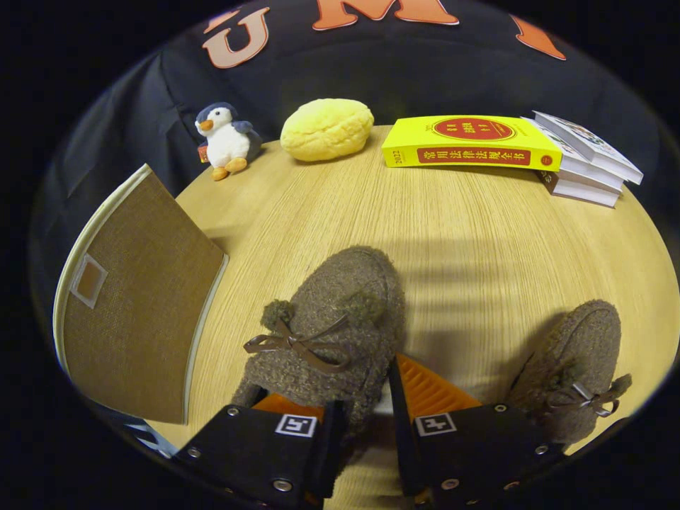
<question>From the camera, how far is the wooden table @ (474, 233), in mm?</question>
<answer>216 millimeters</answer>
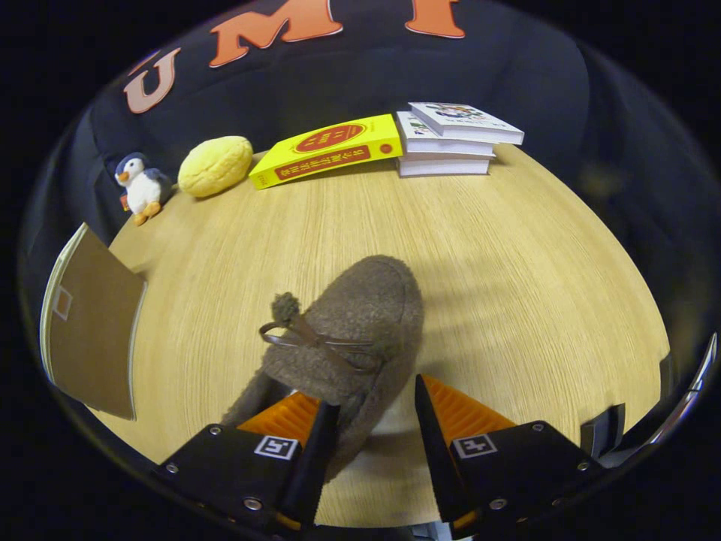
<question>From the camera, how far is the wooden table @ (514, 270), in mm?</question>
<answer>225 millimeters</answer>
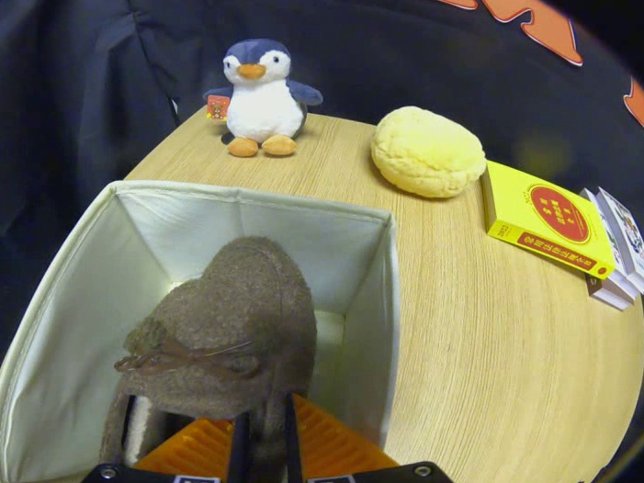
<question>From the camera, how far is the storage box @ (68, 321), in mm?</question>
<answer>150 millimeters</answer>
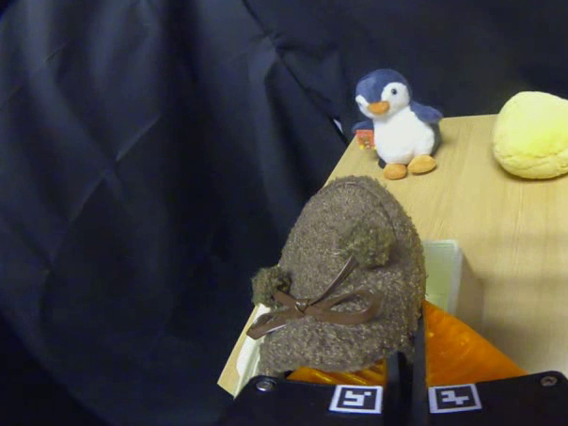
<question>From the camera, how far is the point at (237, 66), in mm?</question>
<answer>851 millimeters</answer>
